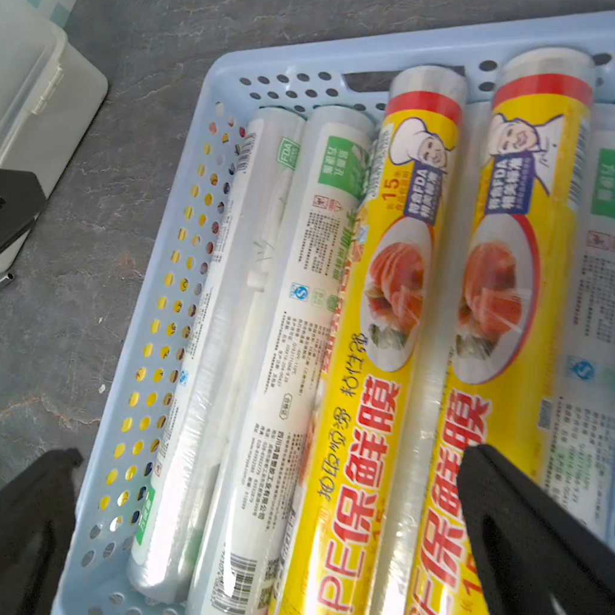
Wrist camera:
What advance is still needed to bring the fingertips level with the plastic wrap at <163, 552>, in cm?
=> ~7.8 cm
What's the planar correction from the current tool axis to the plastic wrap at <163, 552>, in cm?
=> left by 6.2 cm; down by 17.1 cm
